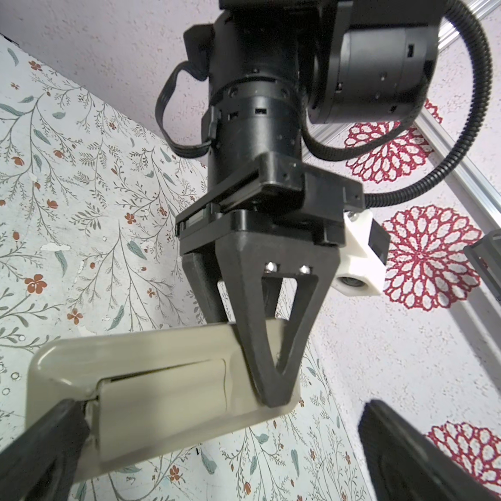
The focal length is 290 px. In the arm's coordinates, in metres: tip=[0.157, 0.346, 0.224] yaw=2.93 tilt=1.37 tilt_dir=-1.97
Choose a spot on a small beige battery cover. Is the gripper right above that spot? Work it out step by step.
Small beige battery cover: at (164, 384)
Where the gripper would land: (150, 446)
Offset right in the picture ≈ -0.005 m (as if seen from straight overhead; perspective puts the point's pixel right of the landing spot)
Offset up in the picture ≈ 0.018 m
Picture right, in the arm's axes = (cos(yaw), sin(yaw)) = (cos(2.93), sin(2.93)) = (-0.978, 0.210)
Picture up, in the arm's axes = (-sin(yaw), cos(yaw)) = (-0.210, -0.978)
Move = offset right · picture right + offset up · picture up = -0.005 · (-0.978, 0.210) + 0.018 · (-0.210, -0.978) = (0.001, -0.019) m
Goal = tip + move = (0.157, 0.346) + (0.001, -0.019) = (0.158, 0.327) m
Length of the move = √(0.001² + (-0.019)²) = 0.019 m
Lined up (within 0.02 m)? 0.019 < 0.02, so yes
